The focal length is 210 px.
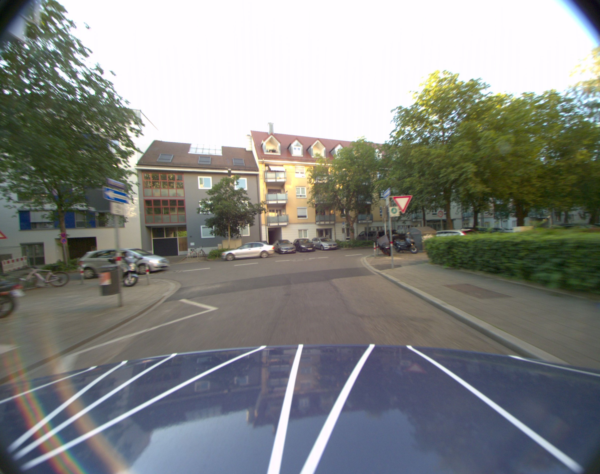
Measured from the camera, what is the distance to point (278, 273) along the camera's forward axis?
391 inches

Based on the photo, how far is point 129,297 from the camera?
288 inches

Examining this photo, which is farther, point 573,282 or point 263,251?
point 263,251

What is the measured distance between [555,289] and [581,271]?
0.51 m

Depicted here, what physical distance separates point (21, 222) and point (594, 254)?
1400 inches

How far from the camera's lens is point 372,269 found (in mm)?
9954

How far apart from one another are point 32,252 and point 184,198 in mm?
14326

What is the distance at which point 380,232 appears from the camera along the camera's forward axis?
25.1m

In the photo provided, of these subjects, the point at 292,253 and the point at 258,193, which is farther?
the point at 258,193

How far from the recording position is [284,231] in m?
28.1

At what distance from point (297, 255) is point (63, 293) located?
14.5 meters

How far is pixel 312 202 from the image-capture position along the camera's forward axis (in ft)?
85.6

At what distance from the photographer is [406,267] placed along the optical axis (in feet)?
31.7

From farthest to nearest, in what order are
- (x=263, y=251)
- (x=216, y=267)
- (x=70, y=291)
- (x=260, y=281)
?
(x=263, y=251), (x=216, y=267), (x=70, y=291), (x=260, y=281)

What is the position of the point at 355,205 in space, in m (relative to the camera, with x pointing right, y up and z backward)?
(7.18, 4.45, -27.84)

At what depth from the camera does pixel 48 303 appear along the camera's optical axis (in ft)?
22.8

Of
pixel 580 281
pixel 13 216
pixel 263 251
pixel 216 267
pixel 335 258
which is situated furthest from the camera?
pixel 13 216

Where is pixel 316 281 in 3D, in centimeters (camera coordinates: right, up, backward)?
(56, -156, -781)

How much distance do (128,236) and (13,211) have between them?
29.9ft

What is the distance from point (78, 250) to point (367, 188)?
32.5 metres

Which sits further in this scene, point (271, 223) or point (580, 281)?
point (271, 223)

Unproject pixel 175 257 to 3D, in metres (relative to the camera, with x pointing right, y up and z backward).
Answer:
(-13.98, -1.98, -23.44)

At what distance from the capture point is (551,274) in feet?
14.7
